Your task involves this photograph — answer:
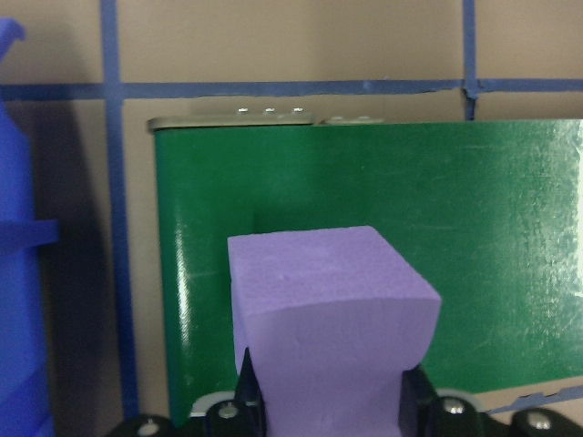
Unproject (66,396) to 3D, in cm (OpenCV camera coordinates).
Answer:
(-14.2, 11.1, 26.2)

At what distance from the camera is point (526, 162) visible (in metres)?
0.237

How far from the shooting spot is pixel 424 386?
0.122m

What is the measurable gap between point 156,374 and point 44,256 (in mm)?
102

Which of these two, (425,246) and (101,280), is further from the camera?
(101,280)

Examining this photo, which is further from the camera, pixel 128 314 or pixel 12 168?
pixel 128 314

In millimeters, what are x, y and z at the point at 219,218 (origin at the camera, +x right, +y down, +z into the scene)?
(-37, 0, 207)

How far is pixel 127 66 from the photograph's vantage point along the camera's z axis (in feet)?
0.862

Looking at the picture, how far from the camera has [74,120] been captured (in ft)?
0.850

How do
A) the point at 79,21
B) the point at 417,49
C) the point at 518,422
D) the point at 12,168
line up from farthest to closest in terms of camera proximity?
the point at 417,49
the point at 79,21
the point at 12,168
the point at 518,422

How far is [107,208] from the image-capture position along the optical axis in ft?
0.864

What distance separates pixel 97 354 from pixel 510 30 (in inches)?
14.20

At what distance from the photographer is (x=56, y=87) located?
10.11 inches

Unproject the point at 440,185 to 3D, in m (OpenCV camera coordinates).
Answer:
(0.078, -0.018, 0.227)

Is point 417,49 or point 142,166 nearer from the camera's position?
point 142,166

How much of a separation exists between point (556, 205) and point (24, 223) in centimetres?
29.1

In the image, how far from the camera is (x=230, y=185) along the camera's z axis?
0.680ft

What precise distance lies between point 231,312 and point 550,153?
19.8cm

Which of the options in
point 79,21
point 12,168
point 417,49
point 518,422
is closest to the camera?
point 518,422

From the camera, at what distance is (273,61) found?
27.8 cm

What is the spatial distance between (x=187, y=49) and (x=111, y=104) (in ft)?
0.193

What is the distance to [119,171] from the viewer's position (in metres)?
0.264

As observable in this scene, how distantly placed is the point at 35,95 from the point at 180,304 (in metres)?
0.163
